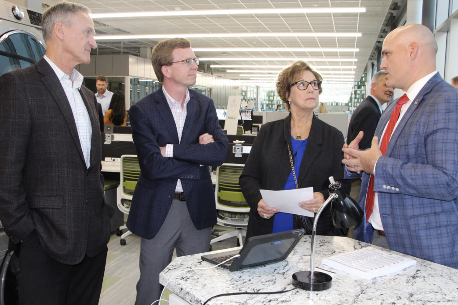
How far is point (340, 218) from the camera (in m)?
1.171
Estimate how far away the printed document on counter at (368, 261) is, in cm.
132.4
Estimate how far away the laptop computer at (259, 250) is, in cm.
127.1
